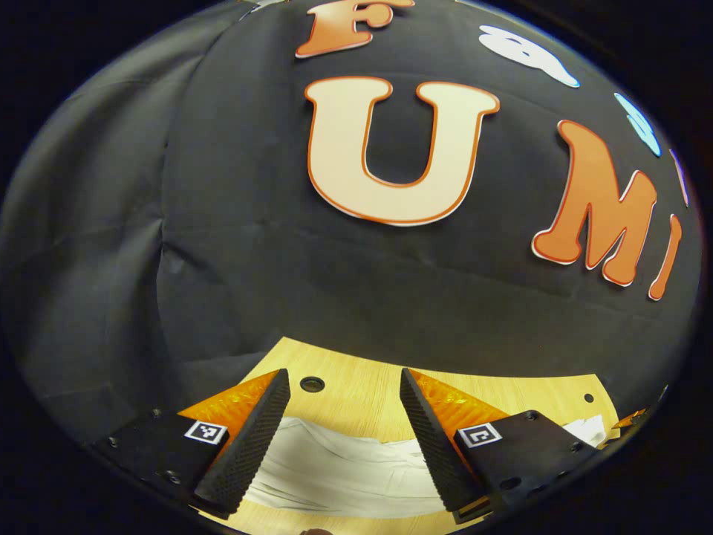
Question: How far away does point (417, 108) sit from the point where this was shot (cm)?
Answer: 29.2 cm.

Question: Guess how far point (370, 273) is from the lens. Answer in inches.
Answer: 17.2 in.

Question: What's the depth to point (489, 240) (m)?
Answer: 0.349 m.

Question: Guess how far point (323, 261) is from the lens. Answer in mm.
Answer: 452 mm.

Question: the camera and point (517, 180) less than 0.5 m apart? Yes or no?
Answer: Yes.

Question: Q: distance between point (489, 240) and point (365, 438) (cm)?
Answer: 47.6 cm.

